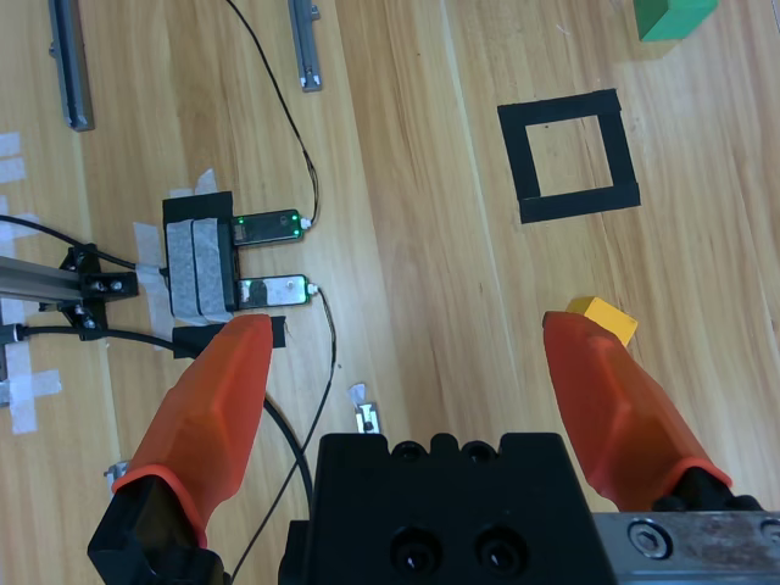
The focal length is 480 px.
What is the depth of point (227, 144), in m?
0.389
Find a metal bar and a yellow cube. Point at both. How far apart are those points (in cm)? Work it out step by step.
Metal bar: pixel (26, 280), depth ≈ 29.4 cm
Yellow cube: pixel (622, 323), depth ≈ 34.7 cm
Difference across the image ≈ 39.7 cm
Depth difference = 34.7 − 29.4 = 5.3 cm
Total distance = √(difference across the image² + depth difference²) = √(39.7² + 5.3²) = 40.1 cm
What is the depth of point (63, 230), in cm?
38.0
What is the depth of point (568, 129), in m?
0.398
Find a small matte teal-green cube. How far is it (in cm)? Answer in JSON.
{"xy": [662, 18], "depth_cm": 37.8}
